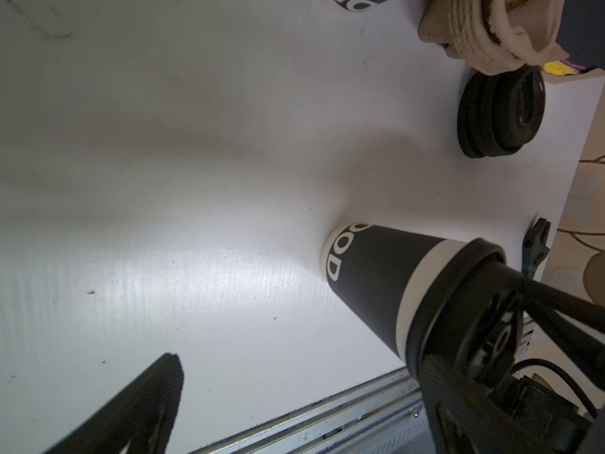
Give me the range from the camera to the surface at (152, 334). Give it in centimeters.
Approx. 16.4 centimeters
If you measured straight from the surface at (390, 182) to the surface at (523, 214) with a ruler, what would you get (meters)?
Approx. 0.319 meters
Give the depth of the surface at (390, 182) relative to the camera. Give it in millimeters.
Approx. 241 millimeters
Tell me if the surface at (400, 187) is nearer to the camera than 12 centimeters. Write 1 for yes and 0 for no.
0
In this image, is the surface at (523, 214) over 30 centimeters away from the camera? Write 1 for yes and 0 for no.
1
